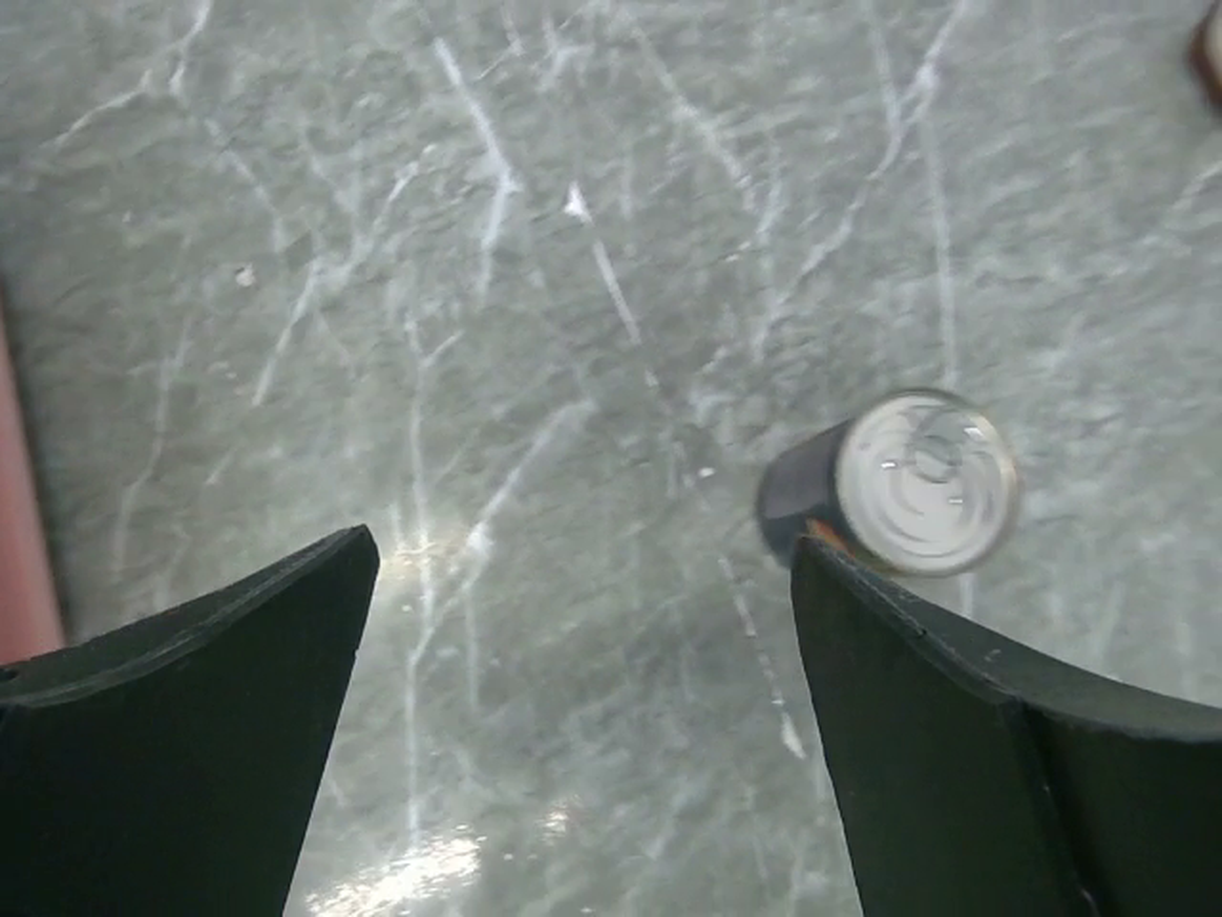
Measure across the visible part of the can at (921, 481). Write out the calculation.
Real span ~ 11.5 cm
Endpoints: (767, 468), (1018, 490)
Span in pixels = sqrt((1018 - 767)**2 + (490 - 468)**2) = 252 px
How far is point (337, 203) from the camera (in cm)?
39.4
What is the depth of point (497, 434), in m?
0.382
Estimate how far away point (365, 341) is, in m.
0.383
